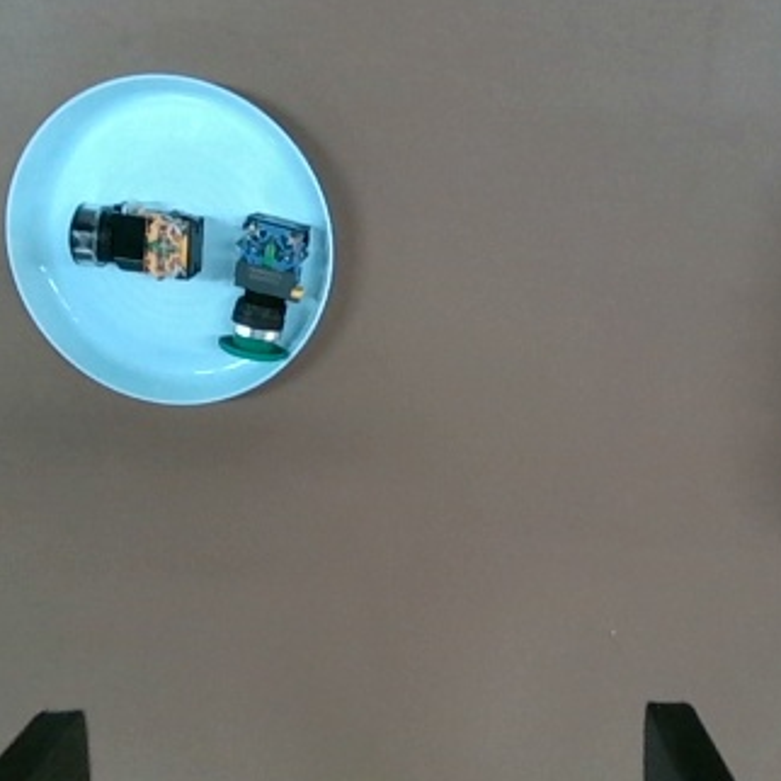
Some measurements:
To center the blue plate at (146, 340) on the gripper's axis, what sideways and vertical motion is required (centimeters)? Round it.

You'd move 16 cm to the left and 5 cm up.

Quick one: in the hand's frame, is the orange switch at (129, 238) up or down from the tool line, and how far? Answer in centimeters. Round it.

It's 10 cm up in the gripper's frame.

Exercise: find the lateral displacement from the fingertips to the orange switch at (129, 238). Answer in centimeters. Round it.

Best guess: 15 cm to the left.

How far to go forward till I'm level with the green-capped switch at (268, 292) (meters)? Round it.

0.36 m in the pointing direction.

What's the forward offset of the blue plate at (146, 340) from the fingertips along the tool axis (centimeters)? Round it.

The blue plate at (146, 340): 39 cm.

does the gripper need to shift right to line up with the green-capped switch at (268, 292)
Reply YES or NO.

NO

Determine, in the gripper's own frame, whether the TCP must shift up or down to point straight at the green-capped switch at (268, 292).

Move up.

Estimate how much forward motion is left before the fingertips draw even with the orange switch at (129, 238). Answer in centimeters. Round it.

That'd be 35 cm.

